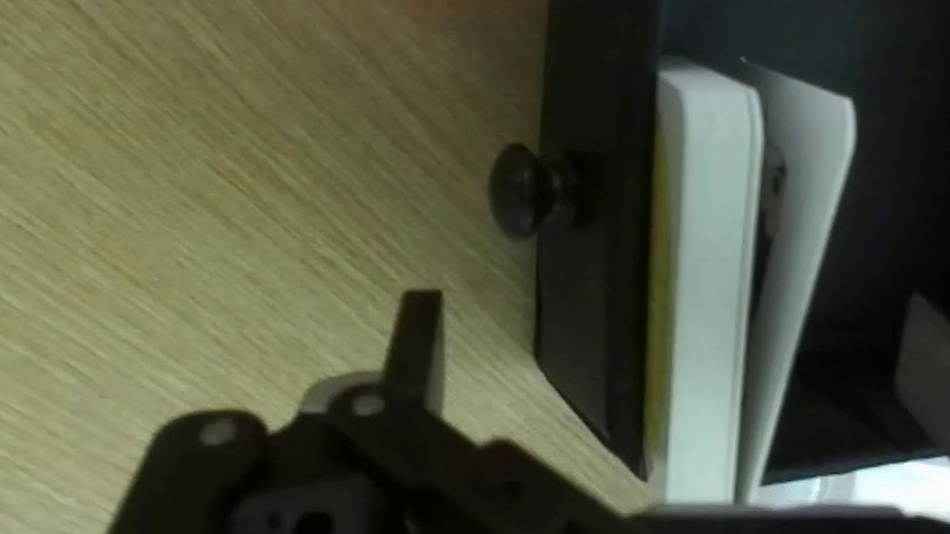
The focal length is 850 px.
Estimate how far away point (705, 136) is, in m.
0.16
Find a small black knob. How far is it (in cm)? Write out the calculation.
Location: (534, 182)
Opposite edges: (532, 152), (532, 234)
Span in the image = 234 − 152 = 82 px
Physical span ≈ 2.0 cm
Depth = focal length × physical span / span in the image = 850 × 2.0 / 82 = 20.7 cm
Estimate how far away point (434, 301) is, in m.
0.15
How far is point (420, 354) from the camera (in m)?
0.13
